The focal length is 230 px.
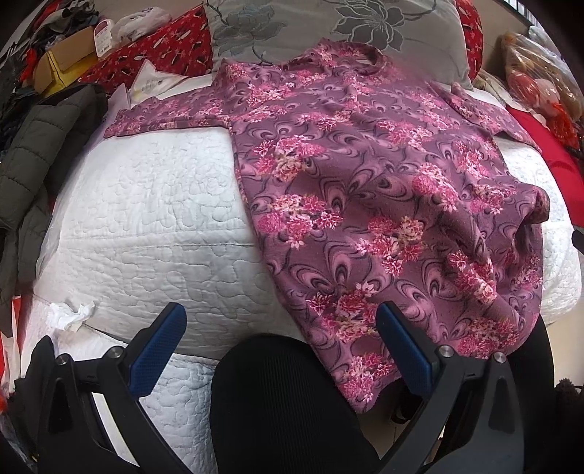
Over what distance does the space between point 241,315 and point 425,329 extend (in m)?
0.172

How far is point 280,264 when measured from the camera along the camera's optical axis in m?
0.183

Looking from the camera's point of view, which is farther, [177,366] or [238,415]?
[177,366]

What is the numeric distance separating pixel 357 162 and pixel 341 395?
0.212 m

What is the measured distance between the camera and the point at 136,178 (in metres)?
0.256

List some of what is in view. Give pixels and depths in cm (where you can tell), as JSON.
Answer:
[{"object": "white quilted bed", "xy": [153, 204], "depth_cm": 22.9}, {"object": "black round seat", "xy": [285, 401], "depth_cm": 14.8}, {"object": "dark jacket", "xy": [40, 153]}]

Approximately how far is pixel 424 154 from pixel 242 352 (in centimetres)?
25.6

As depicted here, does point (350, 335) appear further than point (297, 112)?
No

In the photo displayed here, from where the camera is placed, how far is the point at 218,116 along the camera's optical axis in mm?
272

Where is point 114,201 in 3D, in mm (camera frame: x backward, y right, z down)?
(-243, -231, -51)

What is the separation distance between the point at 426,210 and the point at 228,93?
335 millimetres

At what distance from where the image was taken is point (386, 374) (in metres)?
0.163

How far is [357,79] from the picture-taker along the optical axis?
1.009ft

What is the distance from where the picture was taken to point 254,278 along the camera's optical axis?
0.652 feet

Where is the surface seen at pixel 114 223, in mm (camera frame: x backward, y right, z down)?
(-230, -217, -19)

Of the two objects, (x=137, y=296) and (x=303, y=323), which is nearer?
(x=303, y=323)

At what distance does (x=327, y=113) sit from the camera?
0.246 m

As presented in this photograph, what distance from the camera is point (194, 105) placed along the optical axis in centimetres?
33.2
